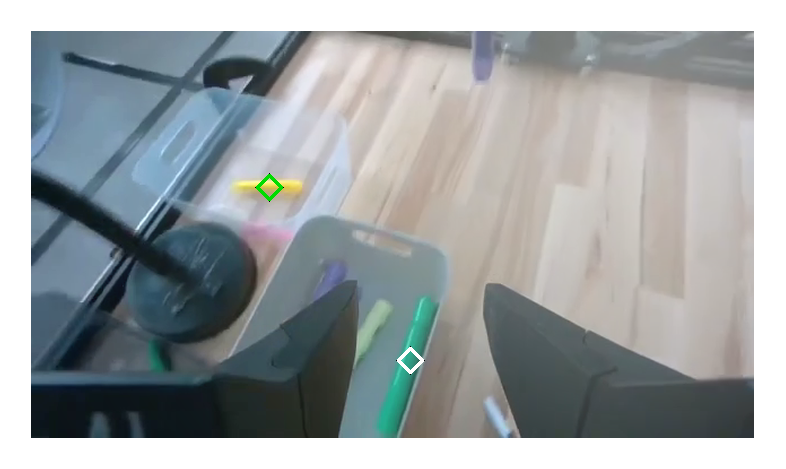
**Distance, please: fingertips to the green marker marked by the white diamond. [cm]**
22.6

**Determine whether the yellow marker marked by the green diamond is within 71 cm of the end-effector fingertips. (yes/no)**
Yes

